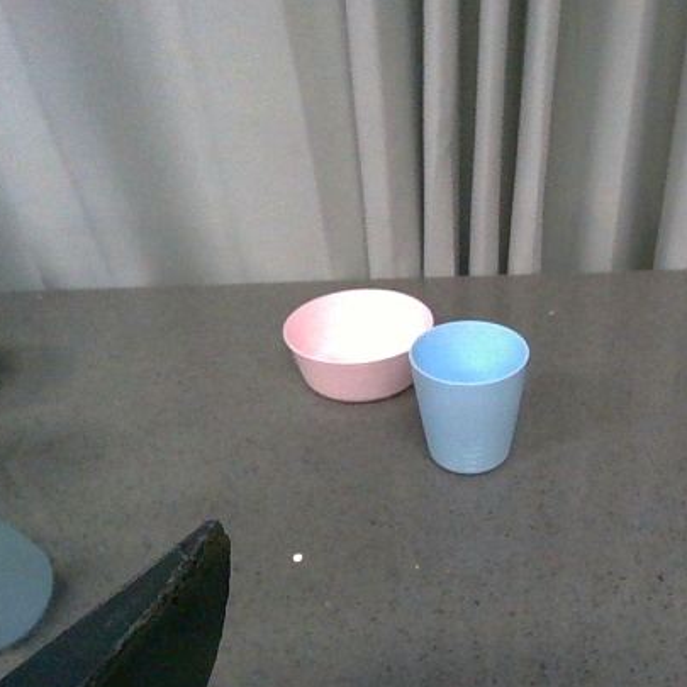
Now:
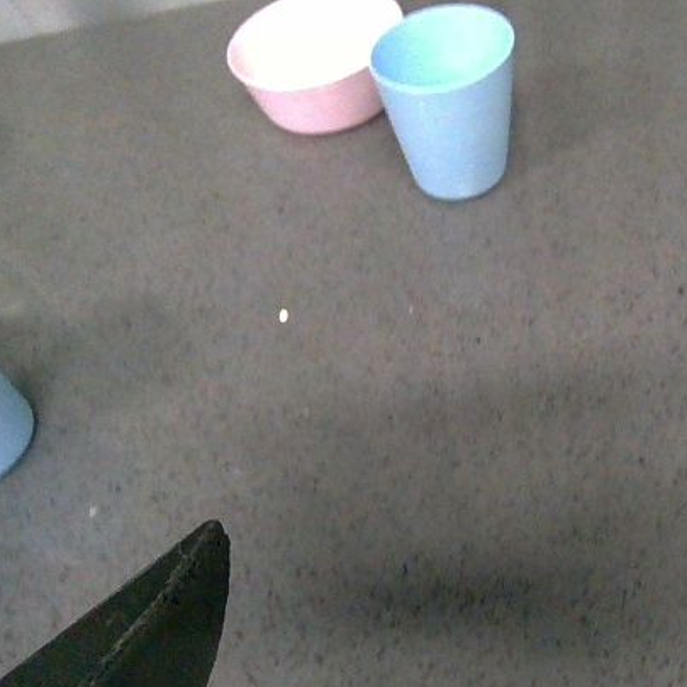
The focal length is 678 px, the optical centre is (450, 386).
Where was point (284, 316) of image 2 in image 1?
[298, 558]
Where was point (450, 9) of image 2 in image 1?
[478, 323]
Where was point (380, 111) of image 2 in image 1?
[406, 391]
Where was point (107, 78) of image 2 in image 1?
[168, 330]
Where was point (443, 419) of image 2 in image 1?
[440, 676]
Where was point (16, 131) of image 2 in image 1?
[77, 361]
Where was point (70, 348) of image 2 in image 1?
[87, 562]
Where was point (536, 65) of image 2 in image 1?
[537, 370]
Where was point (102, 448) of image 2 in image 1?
hidden
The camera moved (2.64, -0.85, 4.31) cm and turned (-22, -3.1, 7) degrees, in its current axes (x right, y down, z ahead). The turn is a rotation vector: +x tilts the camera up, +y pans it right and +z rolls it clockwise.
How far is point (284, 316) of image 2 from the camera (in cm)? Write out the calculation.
Match in image 1: (298, 558)
Lens distortion: small
Without the rotation = (298, 558) rotated by (22, 3.1, -7) degrees = (345, 308)
Shift in x = 345 - 284 = 61 px
Pixels from centre = 345 - 450 = -105 px
Depth = (focal length × move right - pixels from centre × move ahead) / shift = (678 × 2.64 - (-105) × 4.31) / 61 = (1789.92 - (-452.55)) / 61 = 2242.47 / 61 = 36.8 cm
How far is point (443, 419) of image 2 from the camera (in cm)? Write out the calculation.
Match in image 1: (440, 676)
Lens distortion: small
Without the rotation = (440, 676) rotated by (22, 3.1, -7) degrees = (494, 397)
Shift in x = 494 - 443 = 51 px
Pixels from centre = 494 - 450 = 44 px
Depth = (focal length × move right - pixels from centre × move ahead) / shift = (678 × 2.64 - 44 × 4.31) / 51 = (1789.92 - 189.64) / 51 = 1600.28 / 51 = 31.4 cm
